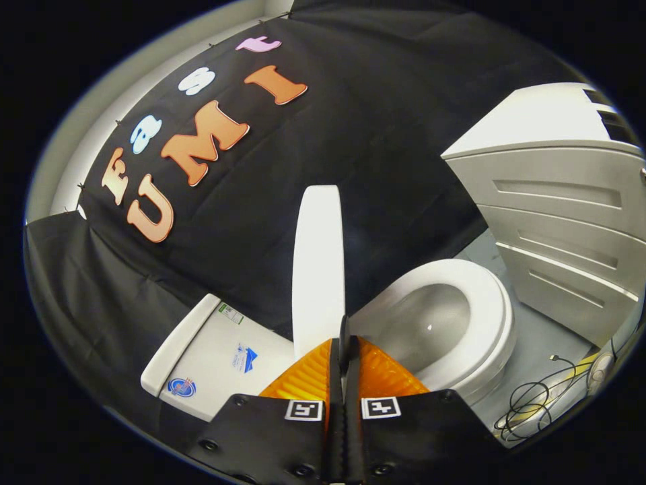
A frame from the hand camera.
Prompt: I'd like the distance from the camera to point (338, 147). [millimetres] Just the number.
Response: 855

Prompt: Depth estimate for the tank located at (209, 357), please. [millimetres] Just the number.
Response: 369

Prompt: Work out how far point (223, 150) is from the camera's viewpoint. [millimetres] Just the number.
Response: 815

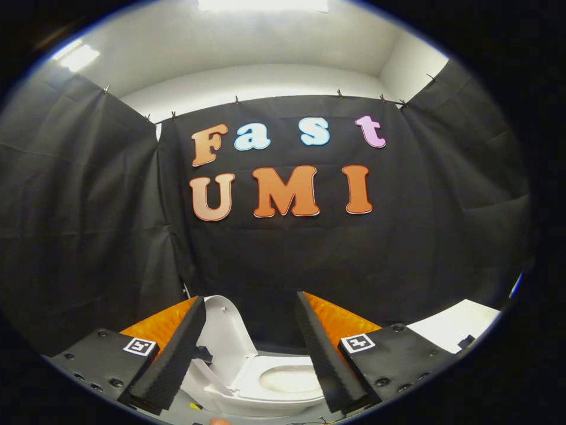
Prompt: I'd like the distance from the camera to point (272, 345). [millimetres] Just the number.
Response: 1080

Prompt: Depth estimate for point (283, 168), please. [millimetres] Just the number.
Response: 1124

Prompt: Work out how far point (191, 193) is from the camera's viewpoint. [millimetres] Just the number.
Response: 1197

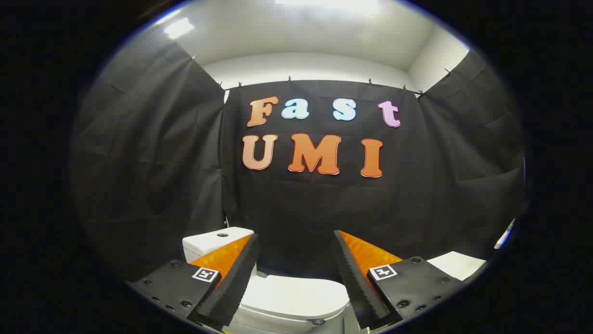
Prompt: I'd like the distance from the camera to the white cistern located at (211, 242). [millimetres] Just the number.
Response: 498

Prompt: Depth estimate for point (382, 223), please. [millimetres] Just the number.
Response: 975

Prompt: Work out how far point (202, 166) is from the camera's viewpoint. [millimetres] Just the number.
Response: 1176

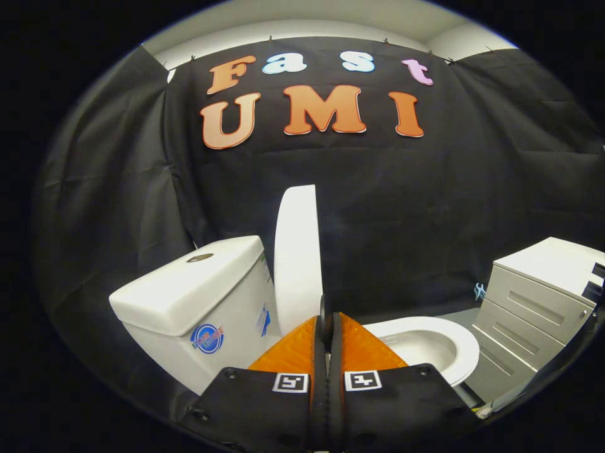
Prompt: I'd like the distance from the camera to the white oval toilet seat located at (460, 349). [millimetres] Just the number.
Response: 325

Prompt: Depth estimate for point (241, 147), please. [millimetres] Just the number.
Response: 882

Prompt: Work out how far the white ceramic cistern located at (196, 296) is from the camera's viewpoint. [millimetres] Just the number.
Response: 208

